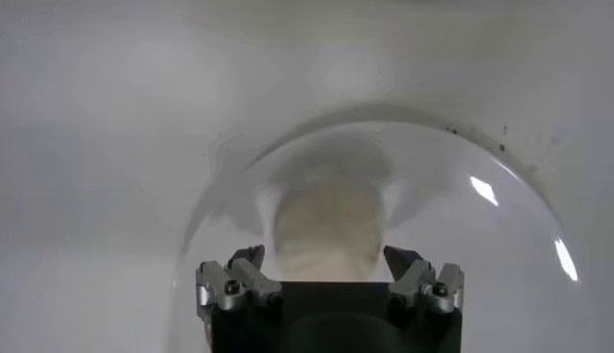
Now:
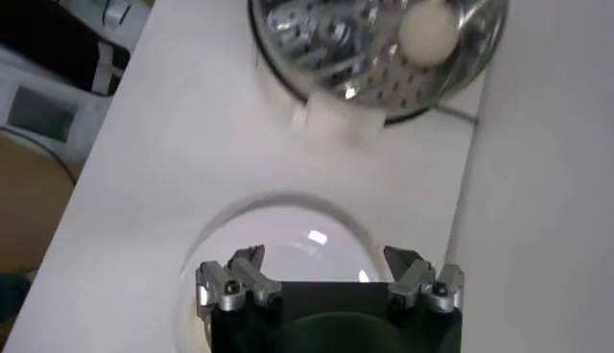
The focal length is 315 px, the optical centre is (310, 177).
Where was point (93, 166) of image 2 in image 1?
out of view
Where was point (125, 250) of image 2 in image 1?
[58, 290]
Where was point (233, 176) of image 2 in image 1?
[224, 110]
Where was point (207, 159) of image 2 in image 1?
[170, 90]
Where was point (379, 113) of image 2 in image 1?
out of view
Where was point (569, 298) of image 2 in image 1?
out of view
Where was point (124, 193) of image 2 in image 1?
[32, 186]
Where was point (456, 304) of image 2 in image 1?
on the gripper
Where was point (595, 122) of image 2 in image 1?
out of view
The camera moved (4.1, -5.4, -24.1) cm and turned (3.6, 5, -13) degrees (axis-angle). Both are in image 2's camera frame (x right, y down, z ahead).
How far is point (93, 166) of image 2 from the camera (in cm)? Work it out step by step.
Same point in image 1: out of view, so can't triangulate
Depth by eye ~ 46.3 cm
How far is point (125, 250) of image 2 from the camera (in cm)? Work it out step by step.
Same point in image 1: (58, 290)
Lens distortion: small
Without the rotation = (58, 290) rotated by (-3.6, -5, 13) degrees = (-20, 253)
Parallax in x = -20 - 125 = -145 px
Pixels from centre = -20 - 310 = -330 px
Depth = (focal length * move right - pixels from centre * move ahead) / parallax = (315 * 4.1 - (-330) * (-24.1)) / (-145) = (1291.5 - 7953) / (-145) = -6661.5 / (-145) = 45.9 cm
